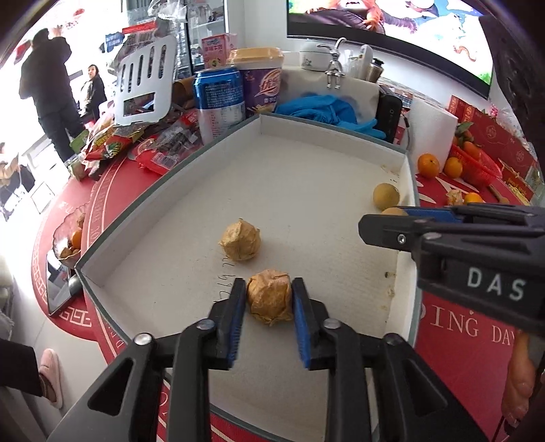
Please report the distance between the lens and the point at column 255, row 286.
107 mm.
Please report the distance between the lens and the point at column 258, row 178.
208 mm.
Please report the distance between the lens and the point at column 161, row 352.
64 mm.
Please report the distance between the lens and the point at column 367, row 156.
228 mm.
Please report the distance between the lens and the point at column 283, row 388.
91 mm.
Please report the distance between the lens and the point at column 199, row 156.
193 mm.
